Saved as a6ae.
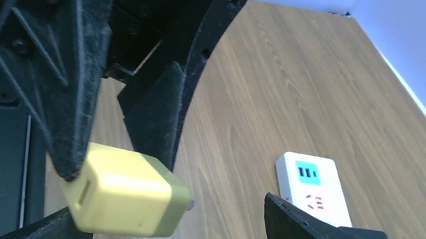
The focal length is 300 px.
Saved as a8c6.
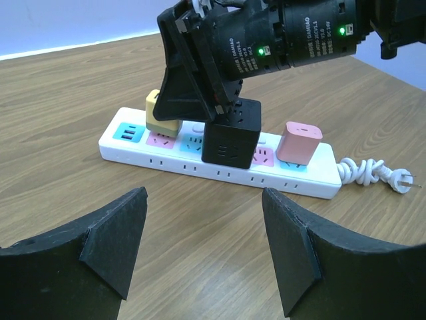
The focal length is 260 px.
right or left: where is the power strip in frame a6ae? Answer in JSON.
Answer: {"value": "right"}
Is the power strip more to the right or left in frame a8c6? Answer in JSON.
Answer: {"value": "left"}
